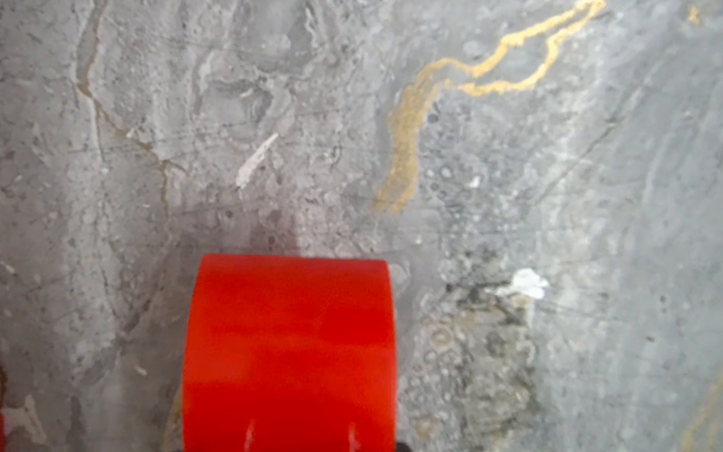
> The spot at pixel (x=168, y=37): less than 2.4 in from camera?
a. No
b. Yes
a
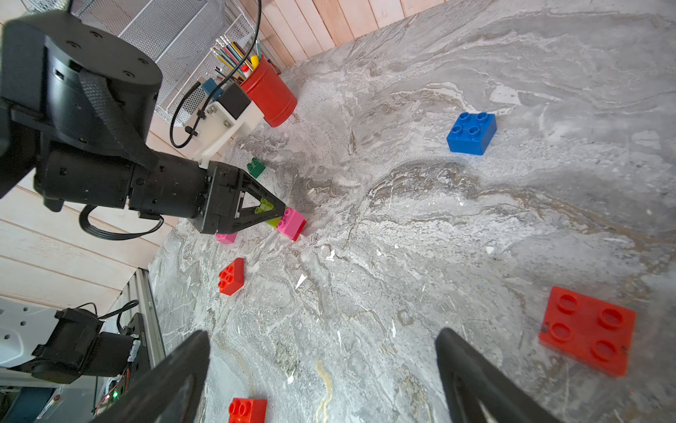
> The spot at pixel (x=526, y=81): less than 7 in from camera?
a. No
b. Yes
a
